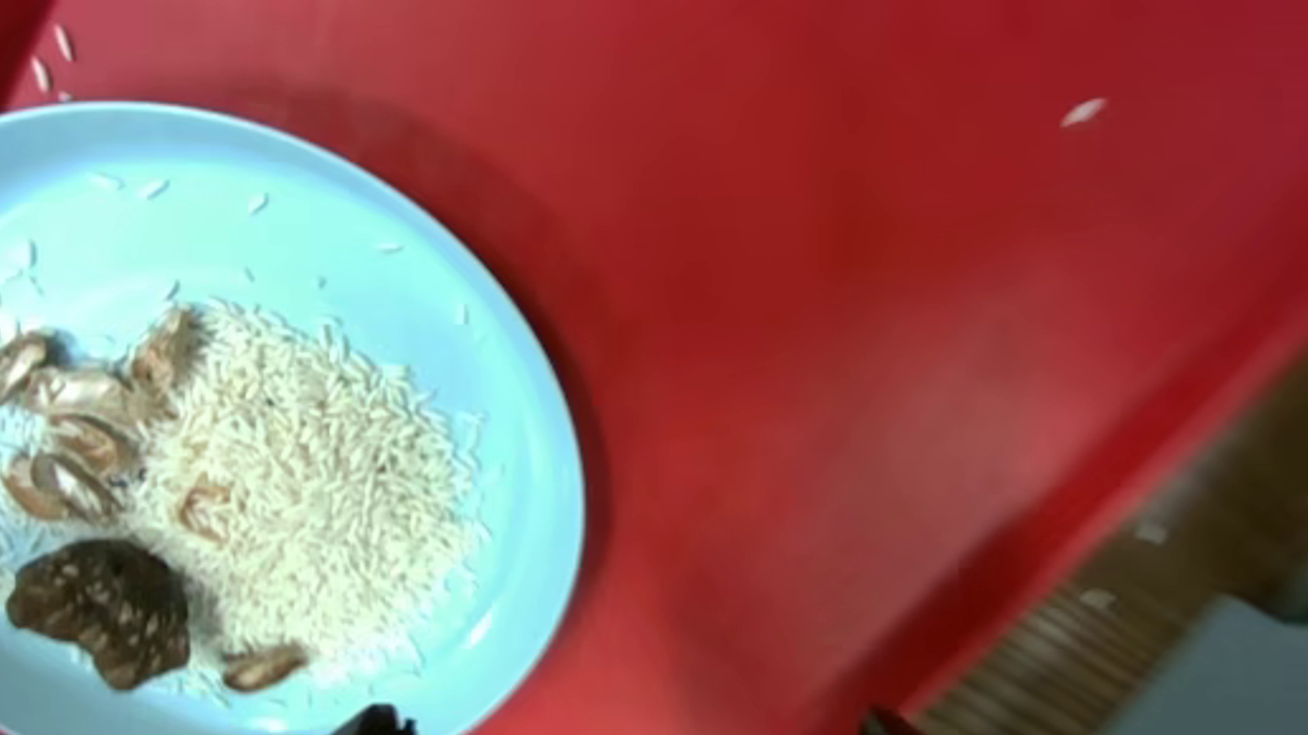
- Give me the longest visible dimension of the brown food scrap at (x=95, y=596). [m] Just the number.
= 0.043
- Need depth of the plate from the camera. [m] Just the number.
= 0.183
